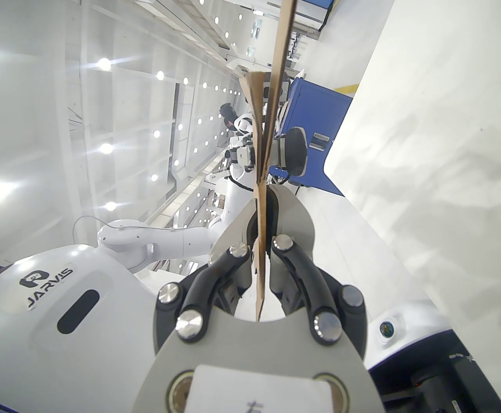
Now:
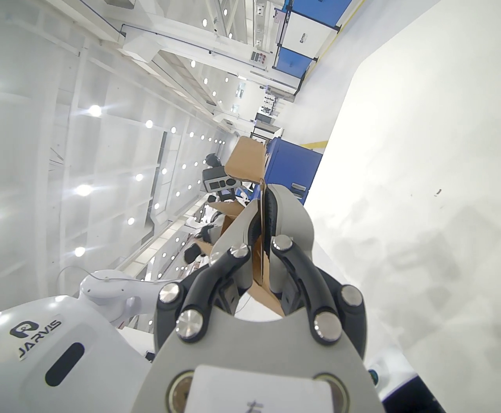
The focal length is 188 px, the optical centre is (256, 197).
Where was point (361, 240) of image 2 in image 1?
[401, 189]
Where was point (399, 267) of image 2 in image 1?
[451, 220]
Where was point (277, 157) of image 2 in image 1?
[298, 102]
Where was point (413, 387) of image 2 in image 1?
[431, 344]
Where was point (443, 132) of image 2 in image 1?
out of view
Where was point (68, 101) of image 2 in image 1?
[76, 56]
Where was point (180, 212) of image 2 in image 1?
[199, 168]
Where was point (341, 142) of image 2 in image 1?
[384, 70]
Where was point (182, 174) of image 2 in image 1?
[198, 130]
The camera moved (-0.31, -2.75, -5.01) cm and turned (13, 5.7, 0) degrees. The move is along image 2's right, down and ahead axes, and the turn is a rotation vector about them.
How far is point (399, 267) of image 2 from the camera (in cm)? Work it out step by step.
Same point in image 1: (451, 220)
Lens distortion: too large to triangulate
Estimated depth ≈ 27.3 cm
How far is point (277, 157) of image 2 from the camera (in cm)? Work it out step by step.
Same point in image 1: (298, 102)
Lens distortion: small
With the camera's turn undone = (298, 102) rotated by (-13, -5.7, 0) degrees = (276, 152)
Disparity in y = 152 − 157 = -5 px, too small to triangulate
Estimated depth ≈ 132.8 cm
